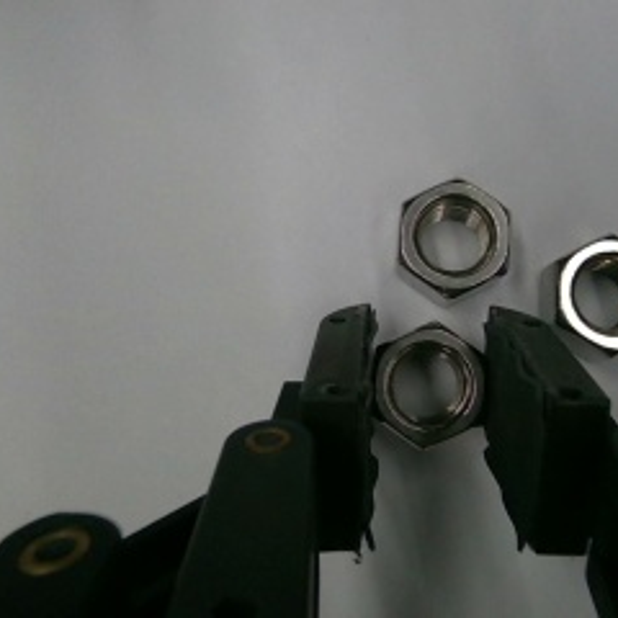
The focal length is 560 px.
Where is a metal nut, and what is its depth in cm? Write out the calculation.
Pixel: (459, 202)
Opposite edges: (400, 240), (508, 240)
Span in pixels = 508 - 400 = 108 px
True span ≈ 2.0 cm
Depth = focal length × true span / span in pixels = 560 × 2.0 / 108 = 10.4 cm
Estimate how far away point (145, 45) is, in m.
0.12
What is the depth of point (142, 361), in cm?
11.4
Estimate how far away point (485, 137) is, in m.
0.12
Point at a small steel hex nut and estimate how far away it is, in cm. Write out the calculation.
Pixel: (431, 346)
Opposite edges: (405, 334), (455, 433)
Span in pixels = √((455 - 405)² + (433 - 334)²) = 111 px
True span ≈ 1.7 cm
Depth = focal length × true span / span in pixels = 560 × 1.7 / 111 = 8.6 cm
